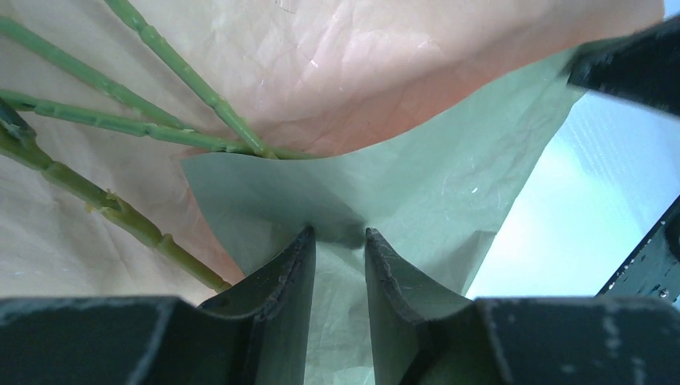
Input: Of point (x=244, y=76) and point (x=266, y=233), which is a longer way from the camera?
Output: point (x=266, y=233)
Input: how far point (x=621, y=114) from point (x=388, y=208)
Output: 176 mm
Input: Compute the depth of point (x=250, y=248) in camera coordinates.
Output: 138 mm
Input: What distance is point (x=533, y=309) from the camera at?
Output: 33 mm
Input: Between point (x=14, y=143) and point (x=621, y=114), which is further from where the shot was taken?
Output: point (x=621, y=114)
